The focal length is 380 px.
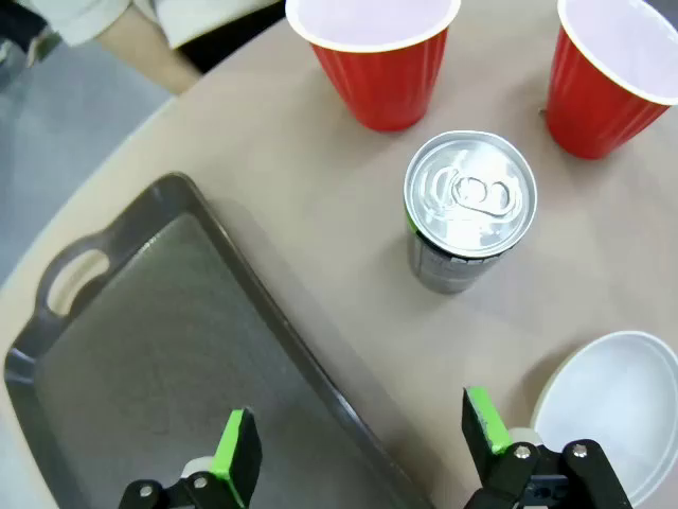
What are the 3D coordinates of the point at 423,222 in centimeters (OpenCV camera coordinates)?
(3.0, -2.1, 14.8)

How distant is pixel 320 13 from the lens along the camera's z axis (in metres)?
0.168

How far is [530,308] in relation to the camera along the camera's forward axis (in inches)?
9.28

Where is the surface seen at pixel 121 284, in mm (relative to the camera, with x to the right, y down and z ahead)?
(-179, 7, 267)

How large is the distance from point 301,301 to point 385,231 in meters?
0.073

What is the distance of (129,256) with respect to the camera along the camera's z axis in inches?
10.52

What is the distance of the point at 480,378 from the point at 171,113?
32.2cm

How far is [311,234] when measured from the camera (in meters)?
0.258

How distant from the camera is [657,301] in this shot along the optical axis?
223 millimetres

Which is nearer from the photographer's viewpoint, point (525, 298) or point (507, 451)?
point (507, 451)

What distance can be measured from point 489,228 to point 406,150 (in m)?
0.136

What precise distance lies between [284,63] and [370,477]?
32.2cm

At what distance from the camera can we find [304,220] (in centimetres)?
26.0

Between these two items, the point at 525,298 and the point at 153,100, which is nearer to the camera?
the point at 525,298

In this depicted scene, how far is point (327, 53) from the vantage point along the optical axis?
0.566ft

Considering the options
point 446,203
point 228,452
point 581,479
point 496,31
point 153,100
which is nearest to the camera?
point 581,479

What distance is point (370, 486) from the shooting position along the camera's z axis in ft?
0.751

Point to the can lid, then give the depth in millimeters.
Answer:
(471, 193), 146 millimeters
